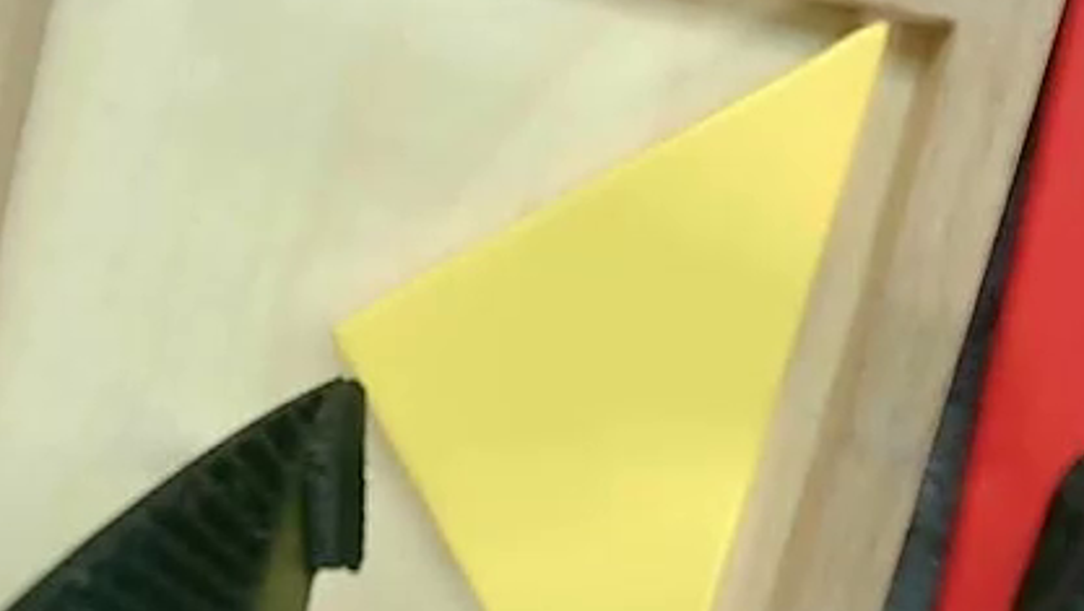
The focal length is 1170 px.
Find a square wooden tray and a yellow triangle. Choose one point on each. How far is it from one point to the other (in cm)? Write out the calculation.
Square wooden tray: pixel (3, 92), depth ~ 14.2 cm
Yellow triangle: pixel (625, 380), depth ~ 12.6 cm
Difference in the image plane ~ 8.0 cm
Depth difference = 14.2 - 12.6 = 1.6 cm
Straight-line distance = sqrt(difference in the image plane**2 + depth difference**2) = sqrt(8.0**2 + 1.6**2) = 8.2 cm
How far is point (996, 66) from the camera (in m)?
0.12
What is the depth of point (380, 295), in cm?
13.6
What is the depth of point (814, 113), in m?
0.12
